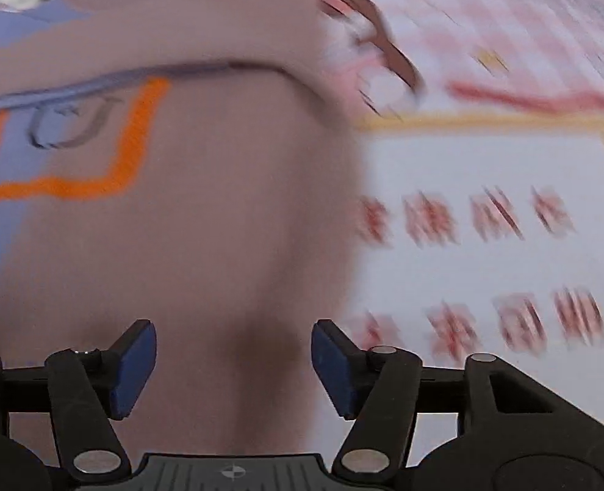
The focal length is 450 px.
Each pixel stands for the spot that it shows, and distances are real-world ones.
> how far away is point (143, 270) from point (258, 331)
65 mm
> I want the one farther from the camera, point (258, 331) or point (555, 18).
Point (555, 18)
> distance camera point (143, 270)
210 mm
